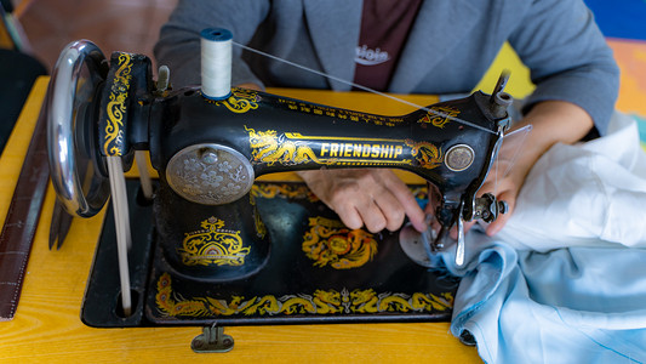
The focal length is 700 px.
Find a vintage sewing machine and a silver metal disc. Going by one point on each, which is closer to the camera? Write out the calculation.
Vintage sewing machine: pixel (247, 220), depth: about 79.5 cm
Silver metal disc: pixel (210, 174), depth: about 70.9 cm
Depths: 70.9 < 79.5
Closer: silver metal disc
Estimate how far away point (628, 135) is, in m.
0.93
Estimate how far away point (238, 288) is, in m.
0.81
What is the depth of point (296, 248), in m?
0.85
